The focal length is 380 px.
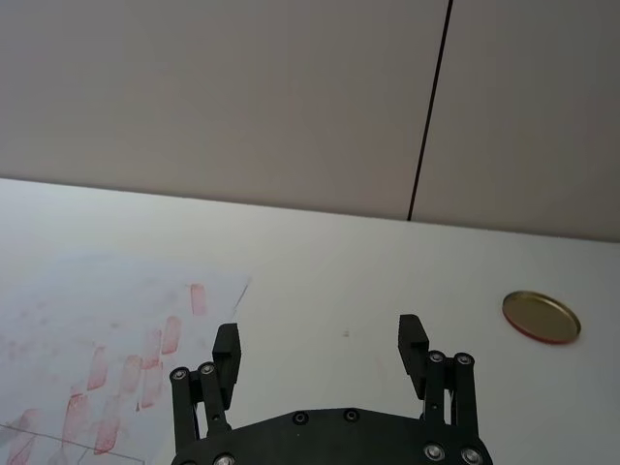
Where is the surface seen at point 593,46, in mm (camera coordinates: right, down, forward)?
(262, -173, 352)

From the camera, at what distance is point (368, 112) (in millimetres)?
424

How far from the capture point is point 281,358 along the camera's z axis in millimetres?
319

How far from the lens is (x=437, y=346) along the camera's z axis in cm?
33.2

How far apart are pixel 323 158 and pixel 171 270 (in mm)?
216

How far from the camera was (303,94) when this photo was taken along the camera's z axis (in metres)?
0.427

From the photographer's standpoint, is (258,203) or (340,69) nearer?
(340,69)

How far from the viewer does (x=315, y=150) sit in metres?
0.460

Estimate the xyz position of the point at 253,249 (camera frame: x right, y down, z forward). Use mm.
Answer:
(-66, 19, 436)

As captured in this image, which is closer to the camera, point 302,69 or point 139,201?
point 302,69

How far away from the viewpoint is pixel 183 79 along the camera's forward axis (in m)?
0.444

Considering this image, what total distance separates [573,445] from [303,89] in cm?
39.5

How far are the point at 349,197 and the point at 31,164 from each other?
0.461 m

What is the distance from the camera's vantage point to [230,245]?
0.440 metres

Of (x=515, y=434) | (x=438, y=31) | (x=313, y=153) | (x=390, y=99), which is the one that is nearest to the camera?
(x=515, y=434)

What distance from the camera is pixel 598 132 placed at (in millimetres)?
389

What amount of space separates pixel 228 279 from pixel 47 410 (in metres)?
0.179
